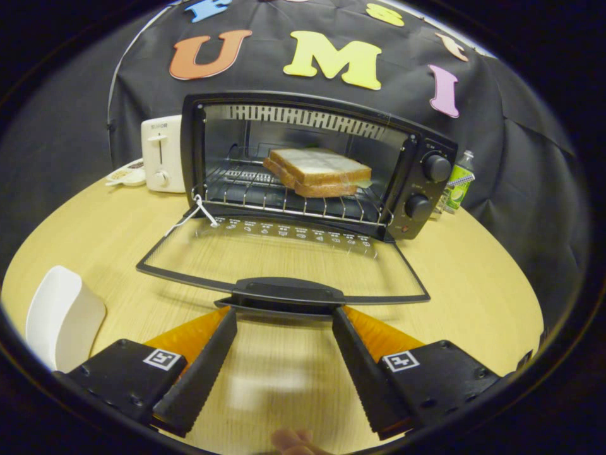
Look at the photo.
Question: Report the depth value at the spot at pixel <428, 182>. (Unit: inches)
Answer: Maybe 8.9 inches.

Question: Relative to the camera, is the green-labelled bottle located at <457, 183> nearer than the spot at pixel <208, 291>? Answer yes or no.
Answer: no

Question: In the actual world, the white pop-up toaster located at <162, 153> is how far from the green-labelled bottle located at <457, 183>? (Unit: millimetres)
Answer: Close to 597 millimetres.

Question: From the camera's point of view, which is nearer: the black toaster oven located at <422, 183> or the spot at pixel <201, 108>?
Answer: Pretty sure it's the spot at pixel <201, 108>.

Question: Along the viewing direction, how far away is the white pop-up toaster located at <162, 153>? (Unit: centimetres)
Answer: Close to 26.0 centimetres.

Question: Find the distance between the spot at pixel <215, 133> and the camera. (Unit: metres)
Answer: 0.225 metres from the camera.

